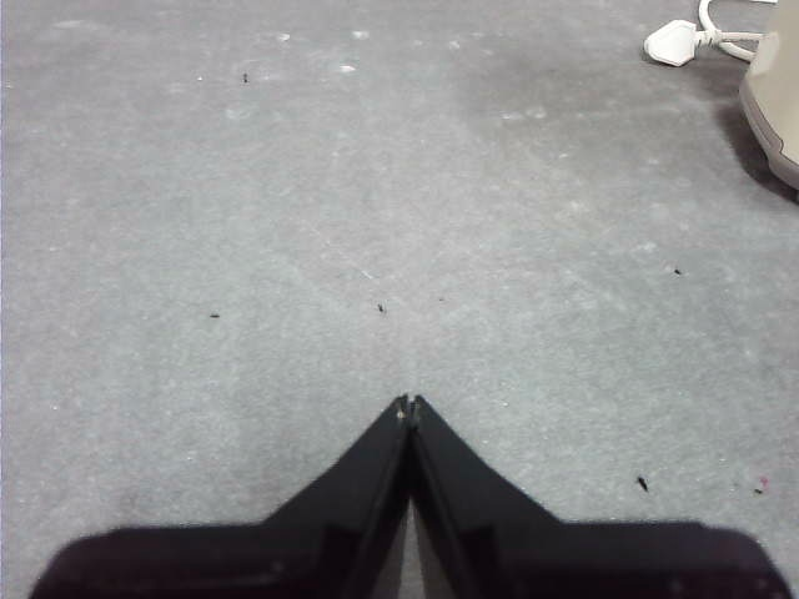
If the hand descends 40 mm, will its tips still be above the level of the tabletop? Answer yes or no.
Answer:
yes
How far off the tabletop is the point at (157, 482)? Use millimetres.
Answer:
0
